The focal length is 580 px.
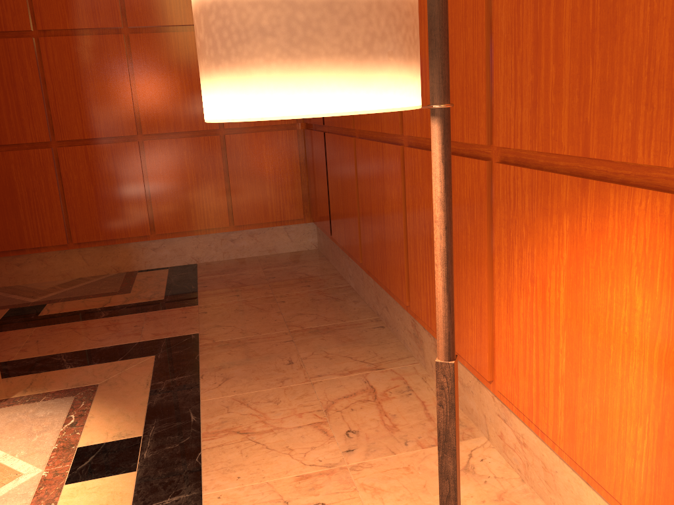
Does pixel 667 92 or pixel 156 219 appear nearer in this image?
pixel 667 92

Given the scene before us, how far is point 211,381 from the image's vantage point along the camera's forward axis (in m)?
2.75

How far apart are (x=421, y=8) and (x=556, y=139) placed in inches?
38.3

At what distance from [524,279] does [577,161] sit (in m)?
0.41

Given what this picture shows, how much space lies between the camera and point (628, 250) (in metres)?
1.25

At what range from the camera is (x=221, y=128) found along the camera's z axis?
4.70 m

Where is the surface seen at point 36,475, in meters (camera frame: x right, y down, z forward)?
(-1.09, 0.89, 2.11)

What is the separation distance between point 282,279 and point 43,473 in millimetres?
2325

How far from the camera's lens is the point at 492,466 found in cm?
200

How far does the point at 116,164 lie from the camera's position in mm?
4540

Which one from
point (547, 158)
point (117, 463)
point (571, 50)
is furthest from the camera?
point (117, 463)

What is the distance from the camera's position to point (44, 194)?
176 inches

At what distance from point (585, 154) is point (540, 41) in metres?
0.33

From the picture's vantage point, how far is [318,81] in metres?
0.66

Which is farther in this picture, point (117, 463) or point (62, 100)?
point (62, 100)

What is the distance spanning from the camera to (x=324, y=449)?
216 cm

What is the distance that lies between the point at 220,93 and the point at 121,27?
4.18 m

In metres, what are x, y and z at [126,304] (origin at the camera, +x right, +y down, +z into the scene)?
(-1.43, 0.51, 3.96)

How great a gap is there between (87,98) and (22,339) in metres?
1.90

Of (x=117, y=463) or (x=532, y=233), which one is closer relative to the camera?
(x=532, y=233)

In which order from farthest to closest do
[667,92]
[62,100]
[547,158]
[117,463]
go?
[62,100]
[117,463]
[547,158]
[667,92]

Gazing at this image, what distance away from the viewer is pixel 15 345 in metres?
3.35

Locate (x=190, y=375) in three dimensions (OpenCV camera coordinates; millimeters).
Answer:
(-710, 712, 2829)
